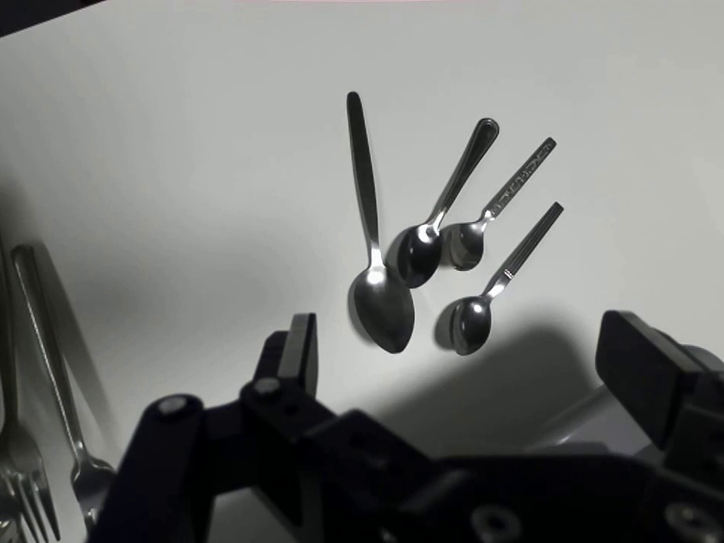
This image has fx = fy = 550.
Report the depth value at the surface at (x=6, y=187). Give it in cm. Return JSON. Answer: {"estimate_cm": 31.1}
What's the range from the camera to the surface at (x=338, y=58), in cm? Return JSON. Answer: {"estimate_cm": 35.4}
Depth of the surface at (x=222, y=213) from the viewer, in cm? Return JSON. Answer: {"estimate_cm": 33.2}
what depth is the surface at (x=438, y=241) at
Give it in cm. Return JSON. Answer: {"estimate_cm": 34.8}
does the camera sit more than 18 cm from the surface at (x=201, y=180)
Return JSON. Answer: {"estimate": true}
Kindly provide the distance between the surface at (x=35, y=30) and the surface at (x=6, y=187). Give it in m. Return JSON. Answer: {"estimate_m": 0.092}
